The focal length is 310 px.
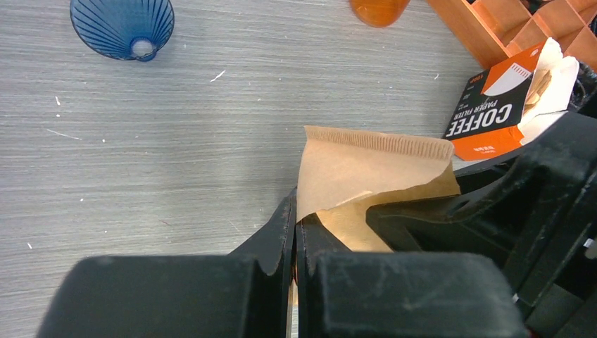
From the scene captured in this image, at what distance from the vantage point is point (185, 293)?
3.2 centimetres

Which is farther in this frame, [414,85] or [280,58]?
[414,85]

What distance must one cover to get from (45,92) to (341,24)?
396 mm

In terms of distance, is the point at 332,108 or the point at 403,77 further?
the point at 403,77

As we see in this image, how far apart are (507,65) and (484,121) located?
9.7 centimetres

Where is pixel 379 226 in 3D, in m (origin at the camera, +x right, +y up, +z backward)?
(0.045, -0.030, -0.167)

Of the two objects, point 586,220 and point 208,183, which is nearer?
point 586,220

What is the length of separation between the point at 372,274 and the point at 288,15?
0.465 m

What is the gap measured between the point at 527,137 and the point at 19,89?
24.54 inches

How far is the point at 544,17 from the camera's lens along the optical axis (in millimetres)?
548

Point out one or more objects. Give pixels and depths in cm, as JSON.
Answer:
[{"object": "coffee filter box", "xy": [506, 105], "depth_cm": 38.6}, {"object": "blue dripper", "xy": [123, 24], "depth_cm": 32.1}]

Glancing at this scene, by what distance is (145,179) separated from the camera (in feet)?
1.212

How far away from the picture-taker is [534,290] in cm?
9.7

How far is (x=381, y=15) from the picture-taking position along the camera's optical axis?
17.58 inches

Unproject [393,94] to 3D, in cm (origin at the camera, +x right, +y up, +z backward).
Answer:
(14.7, 11.7, -46.6)

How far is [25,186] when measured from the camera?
1.108ft

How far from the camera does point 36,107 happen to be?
1.137ft

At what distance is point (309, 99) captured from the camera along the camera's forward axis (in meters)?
0.431
